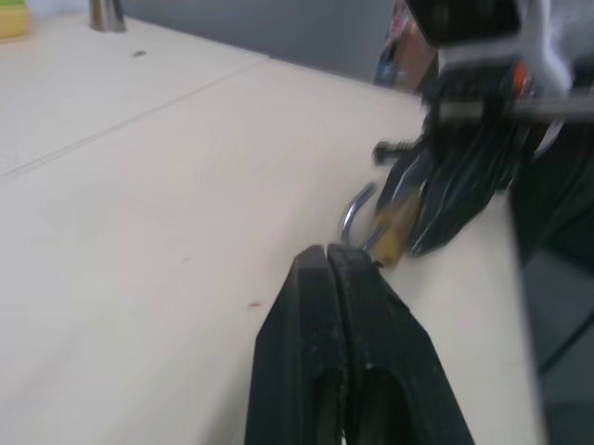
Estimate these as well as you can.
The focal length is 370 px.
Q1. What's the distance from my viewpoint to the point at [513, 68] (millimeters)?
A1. about 146 mm

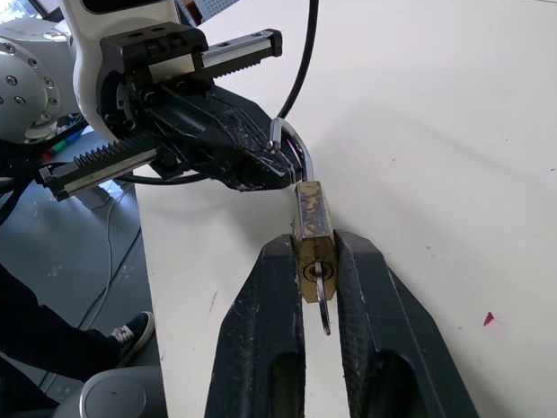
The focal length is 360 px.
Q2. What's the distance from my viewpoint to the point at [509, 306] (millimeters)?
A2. about 150 mm

